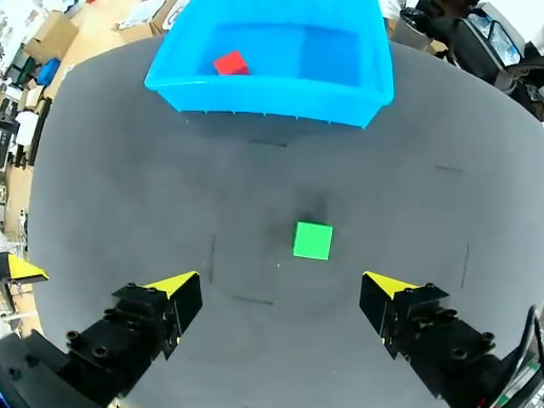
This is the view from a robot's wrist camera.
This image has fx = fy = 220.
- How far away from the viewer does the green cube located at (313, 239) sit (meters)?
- 0.180 meters
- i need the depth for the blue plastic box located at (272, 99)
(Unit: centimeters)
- 18.7 centimeters
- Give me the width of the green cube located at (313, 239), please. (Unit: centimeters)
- 3.0 centimeters
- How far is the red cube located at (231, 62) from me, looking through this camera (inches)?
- 7.8 inches
